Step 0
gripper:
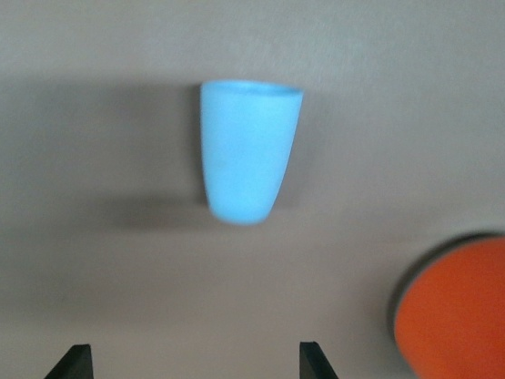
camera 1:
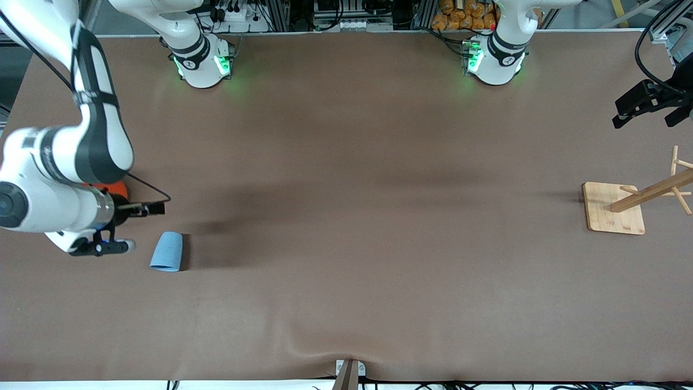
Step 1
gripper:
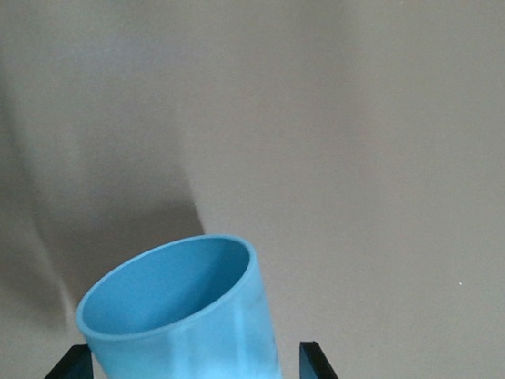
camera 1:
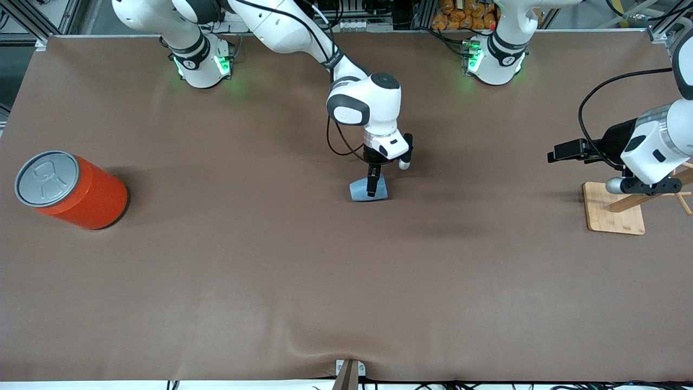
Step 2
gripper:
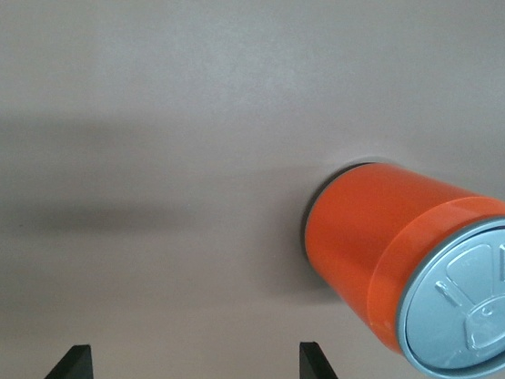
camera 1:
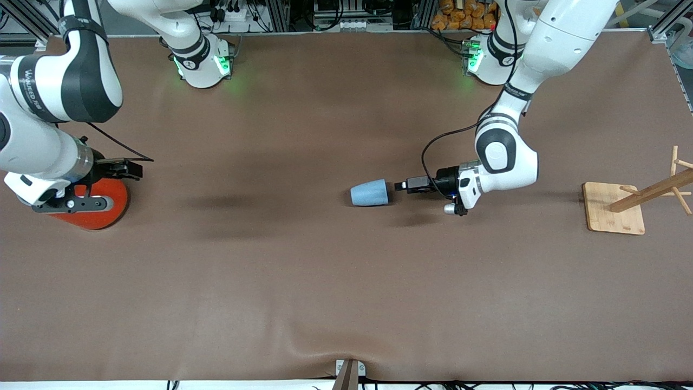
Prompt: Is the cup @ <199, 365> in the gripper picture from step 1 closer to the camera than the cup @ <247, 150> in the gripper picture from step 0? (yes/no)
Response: Yes.

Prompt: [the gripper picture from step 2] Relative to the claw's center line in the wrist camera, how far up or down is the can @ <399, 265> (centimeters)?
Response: 0.3 cm up.

